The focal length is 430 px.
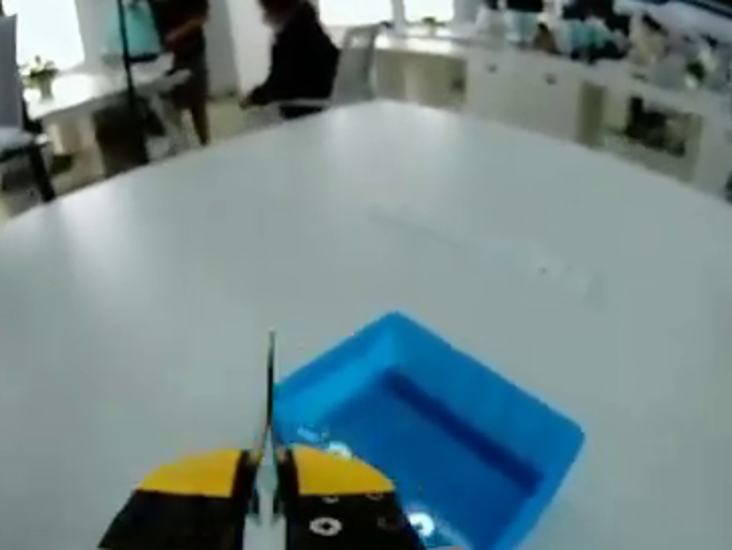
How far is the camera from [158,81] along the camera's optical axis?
1.772 metres

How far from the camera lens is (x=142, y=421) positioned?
0.915 feet

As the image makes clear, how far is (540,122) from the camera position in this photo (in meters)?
2.295

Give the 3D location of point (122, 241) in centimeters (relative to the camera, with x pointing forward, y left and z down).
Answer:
(48.9, 31.3, -4.0)

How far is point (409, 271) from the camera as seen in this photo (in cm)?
45.7

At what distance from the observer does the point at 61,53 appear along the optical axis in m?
2.848

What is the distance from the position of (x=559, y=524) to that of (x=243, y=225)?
0.477 m

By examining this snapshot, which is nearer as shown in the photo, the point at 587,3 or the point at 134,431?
the point at 134,431

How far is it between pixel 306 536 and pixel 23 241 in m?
0.648

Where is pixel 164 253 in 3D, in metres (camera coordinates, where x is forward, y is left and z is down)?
(0.472, 0.239, -0.023)

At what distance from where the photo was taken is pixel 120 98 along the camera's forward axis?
64.43 inches

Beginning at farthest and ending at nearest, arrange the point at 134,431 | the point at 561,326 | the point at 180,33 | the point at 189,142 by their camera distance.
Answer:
the point at 189,142
the point at 180,33
the point at 561,326
the point at 134,431

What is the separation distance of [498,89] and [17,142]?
98.15 inches

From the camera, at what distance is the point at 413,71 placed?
3378mm

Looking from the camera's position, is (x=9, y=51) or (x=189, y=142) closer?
(x=9, y=51)

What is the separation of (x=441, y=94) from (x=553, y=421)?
3819mm

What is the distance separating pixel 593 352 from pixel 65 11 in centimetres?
446.8

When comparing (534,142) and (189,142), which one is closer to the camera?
(534,142)

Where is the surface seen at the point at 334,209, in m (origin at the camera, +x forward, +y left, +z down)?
(0.570, 0.041, -0.088)

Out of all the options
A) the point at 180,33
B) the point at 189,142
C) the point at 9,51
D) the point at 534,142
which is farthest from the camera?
the point at 189,142

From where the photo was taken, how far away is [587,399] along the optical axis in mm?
316

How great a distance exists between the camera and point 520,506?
242mm

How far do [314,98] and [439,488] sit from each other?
1754mm
